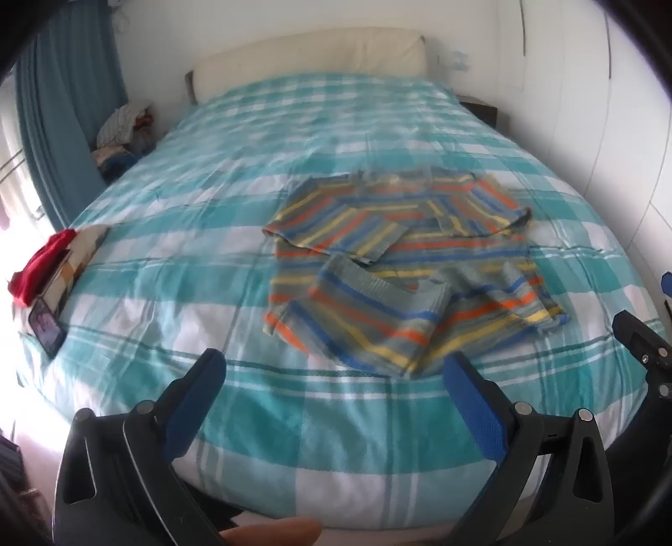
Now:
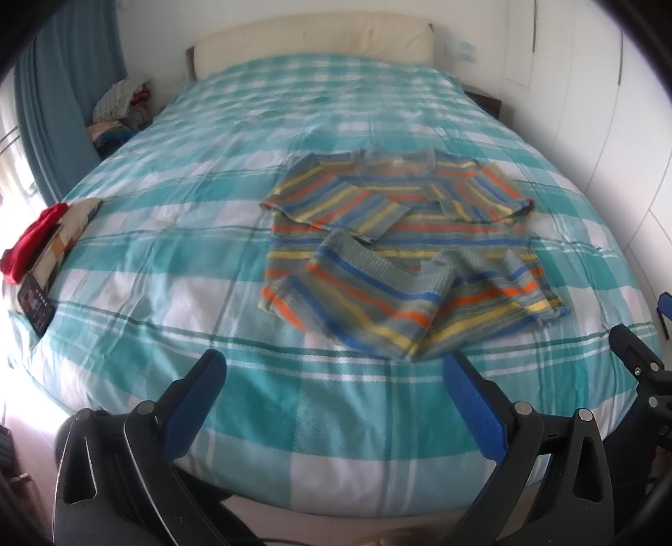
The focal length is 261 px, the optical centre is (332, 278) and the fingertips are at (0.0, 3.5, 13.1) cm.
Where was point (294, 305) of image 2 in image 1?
[296, 329]
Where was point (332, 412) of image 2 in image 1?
[335, 429]
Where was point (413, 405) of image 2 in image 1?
[414, 420]
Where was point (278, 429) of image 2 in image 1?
[283, 446]
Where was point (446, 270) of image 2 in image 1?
[442, 288]
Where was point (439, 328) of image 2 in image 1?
[437, 345]
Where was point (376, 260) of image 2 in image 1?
[375, 281]
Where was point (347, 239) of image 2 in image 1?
[346, 262]
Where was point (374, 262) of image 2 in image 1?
[372, 283]
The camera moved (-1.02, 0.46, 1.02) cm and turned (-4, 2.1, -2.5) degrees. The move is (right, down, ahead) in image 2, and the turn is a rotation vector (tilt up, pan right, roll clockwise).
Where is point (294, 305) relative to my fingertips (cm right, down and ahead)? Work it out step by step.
Same point in image 1: (296, 329)
Lens distortion: small
Corrected for the turn = (296, 329) rotated by (4, -2.1, 2.5) degrees = (285, 309)
Parallax in x = 285 − 294 = -9 px, too small to triangulate
Depth by eye ≈ 22.9 cm
Right of the camera = (x − centre x) × depth / focal length = (294 − 332) × 22.9 / 261 = -3.3 cm
Down from the camera = (y − centre y) × depth / focal length = (305 − 278) × 22.9 / 261 = 2.4 cm
From the fingertips = (right, down, depth) − fingertips = (-3.3, 2.4, 22.9) − (0.0, 3.5, 13.1) = (-3.3, -1.1, 9.8) cm
If I closed now, would that point be between the fingertips? no
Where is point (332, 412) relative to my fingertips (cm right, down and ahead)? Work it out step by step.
Same point in image 1: (335, 429)
Lens distortion: too large to triangulate
Depth by eye ≈ 19.3 cm
Right of the camera ≈ 0.0 cm
Down from the camera ≈ 11.0 cm
From the fingertips = (right, down, depth) − fingertips = (0.0, 11.0, 19.3) − (0.0, 3.5, 13.1) = (0.0, 7.5, 6.2) cm
If I closed now, would that point be between the fingertips? no
